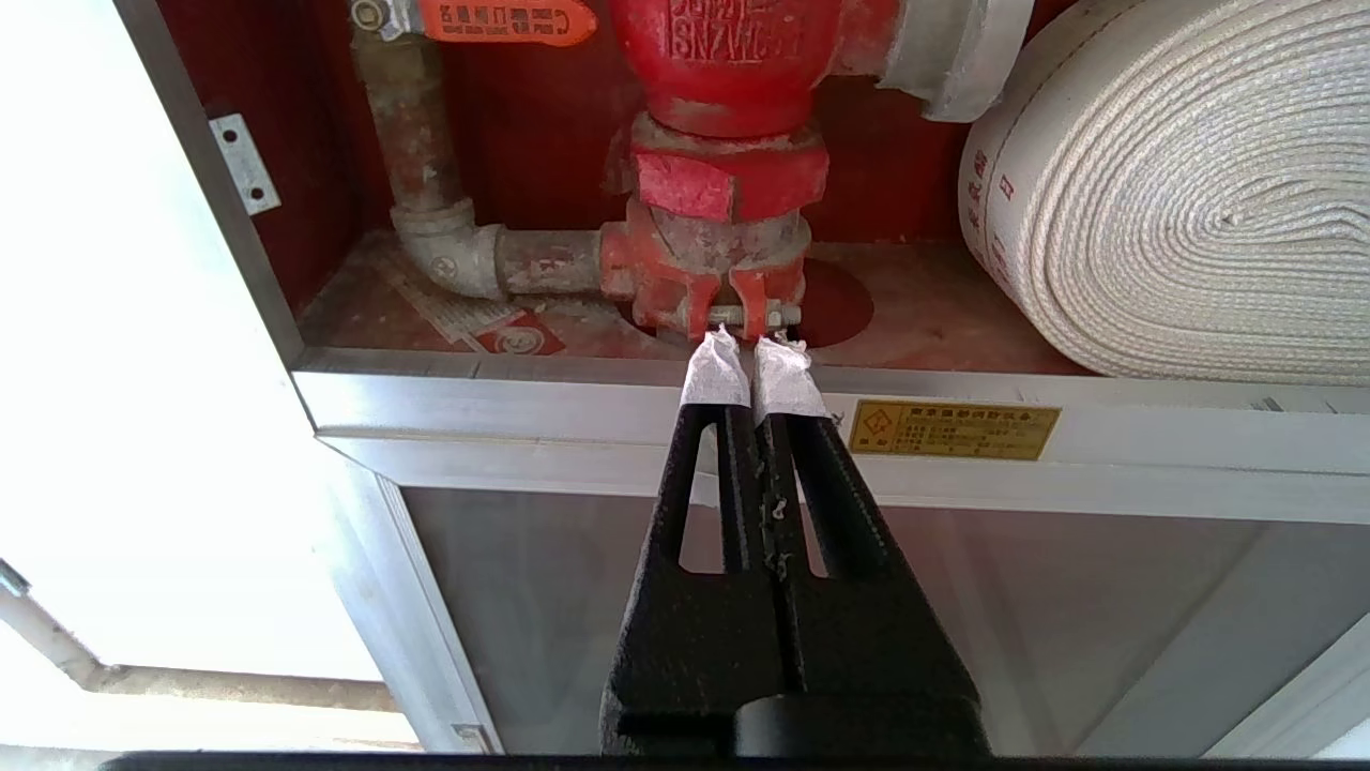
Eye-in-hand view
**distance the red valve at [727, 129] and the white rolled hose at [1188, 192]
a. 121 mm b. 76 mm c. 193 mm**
c.

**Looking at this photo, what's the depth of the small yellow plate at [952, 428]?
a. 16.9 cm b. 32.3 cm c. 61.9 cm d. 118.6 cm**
b.

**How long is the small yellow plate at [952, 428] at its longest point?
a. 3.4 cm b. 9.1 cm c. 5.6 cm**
b.

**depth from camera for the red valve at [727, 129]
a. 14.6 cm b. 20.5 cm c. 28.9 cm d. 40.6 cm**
c.

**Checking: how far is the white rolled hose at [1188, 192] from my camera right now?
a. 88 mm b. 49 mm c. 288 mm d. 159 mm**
c.

